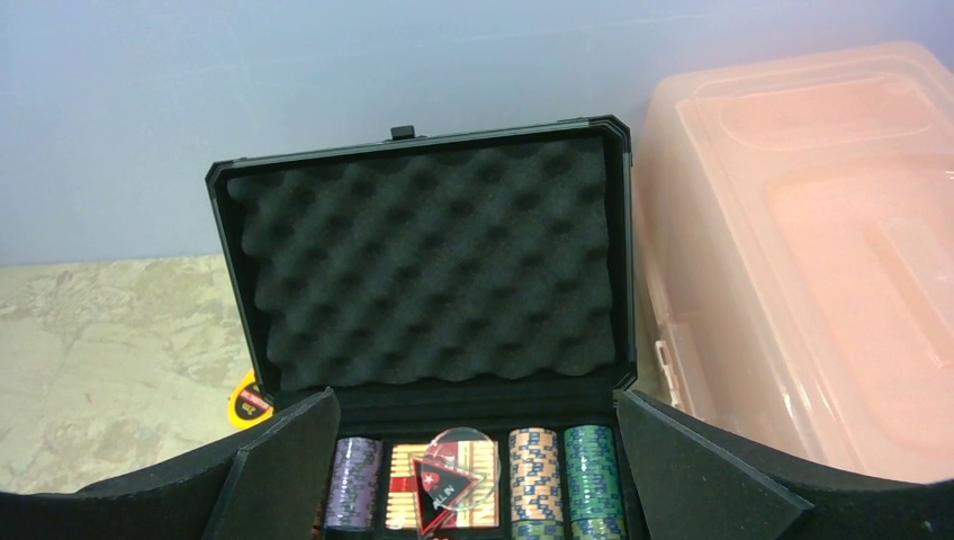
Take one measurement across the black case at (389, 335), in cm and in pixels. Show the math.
True span ≈ 32.0 cm
Endpoints: (248, 341), (633, 326)
Apparent span = √((633 - 248)² + (341 - 326)²) = 385 px
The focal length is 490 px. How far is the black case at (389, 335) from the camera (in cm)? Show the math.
Depth = focal length · true span / apparent span = 490 · 32.0 / 385 = 40.7 cm
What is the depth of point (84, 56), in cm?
40.8
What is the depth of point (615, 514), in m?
0.355
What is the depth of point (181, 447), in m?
0.480
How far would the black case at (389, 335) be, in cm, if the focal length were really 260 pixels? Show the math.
Depth = focal length · true span / apparent span = 260 · 32.0 / 385 = 21.6 cm
